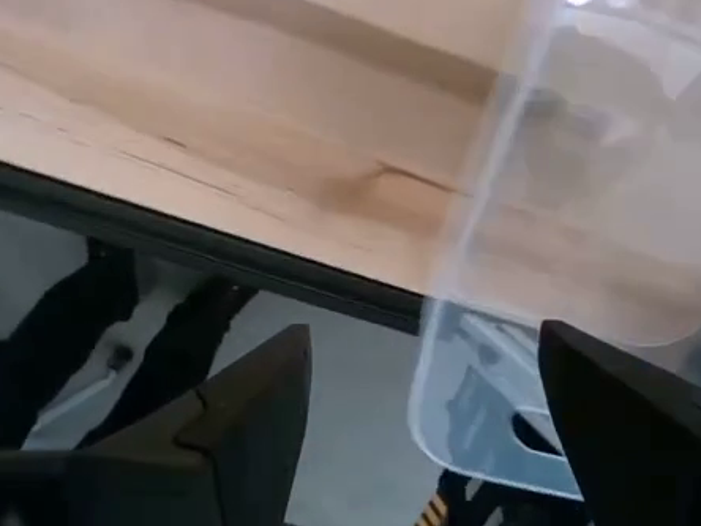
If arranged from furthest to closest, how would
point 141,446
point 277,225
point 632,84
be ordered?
point 277,225 → point 632,84 → point 141,446

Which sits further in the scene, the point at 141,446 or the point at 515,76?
the point at 515,76

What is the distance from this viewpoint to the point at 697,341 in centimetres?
22.6

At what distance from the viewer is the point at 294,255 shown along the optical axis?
0.221 metres

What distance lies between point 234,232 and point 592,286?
0.155m

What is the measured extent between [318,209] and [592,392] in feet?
0.473

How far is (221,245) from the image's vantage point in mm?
219

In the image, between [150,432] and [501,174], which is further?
[501,174]

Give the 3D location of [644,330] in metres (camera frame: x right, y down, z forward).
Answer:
(0.135, 0.031, 0.227)

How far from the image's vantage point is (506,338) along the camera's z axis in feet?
0.736

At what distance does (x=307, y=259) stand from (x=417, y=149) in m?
0.067

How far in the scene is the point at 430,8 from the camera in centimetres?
16.8

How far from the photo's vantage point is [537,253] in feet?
0.693

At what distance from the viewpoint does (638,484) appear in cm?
7.1

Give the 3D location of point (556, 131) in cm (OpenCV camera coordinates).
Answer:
(7.6, -4.9, 18.5)

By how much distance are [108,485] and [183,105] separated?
175 mm

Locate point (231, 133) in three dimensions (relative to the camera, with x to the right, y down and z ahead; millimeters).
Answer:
(-45, -49, 196)

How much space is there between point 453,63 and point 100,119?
0.436 ft

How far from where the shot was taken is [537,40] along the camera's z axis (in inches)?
6.69

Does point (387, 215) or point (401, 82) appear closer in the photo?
point (401, 82)

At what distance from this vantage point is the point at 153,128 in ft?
0.648

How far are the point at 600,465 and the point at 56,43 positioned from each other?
0.209 m

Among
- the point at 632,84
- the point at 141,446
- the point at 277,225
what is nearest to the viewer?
the point at 141,446
